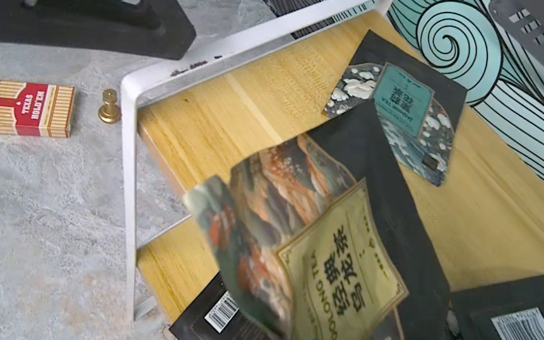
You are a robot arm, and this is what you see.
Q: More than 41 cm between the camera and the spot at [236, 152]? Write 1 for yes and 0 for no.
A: 0
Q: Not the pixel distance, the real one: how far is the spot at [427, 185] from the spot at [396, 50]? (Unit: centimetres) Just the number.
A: 9.9
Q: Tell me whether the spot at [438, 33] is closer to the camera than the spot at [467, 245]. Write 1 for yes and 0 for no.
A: 0
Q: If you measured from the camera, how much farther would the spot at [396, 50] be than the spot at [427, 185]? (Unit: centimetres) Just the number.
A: 4.7
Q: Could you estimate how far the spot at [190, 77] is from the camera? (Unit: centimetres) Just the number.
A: 21.3
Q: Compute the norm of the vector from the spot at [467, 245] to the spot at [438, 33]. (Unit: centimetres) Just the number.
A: 43.0
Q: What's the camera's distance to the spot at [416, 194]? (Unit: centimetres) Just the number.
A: 23.8
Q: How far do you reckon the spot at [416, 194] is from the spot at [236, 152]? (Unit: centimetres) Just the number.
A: 10.3
